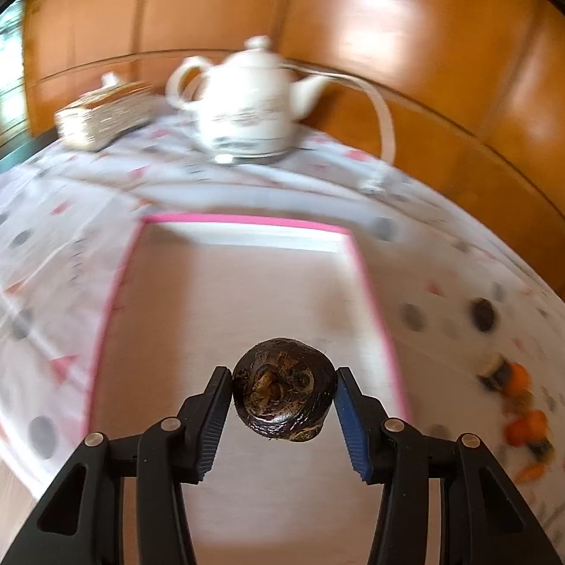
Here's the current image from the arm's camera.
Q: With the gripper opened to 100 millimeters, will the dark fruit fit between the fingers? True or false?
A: true
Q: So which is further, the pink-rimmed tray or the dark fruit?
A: the pink-rimmed tray
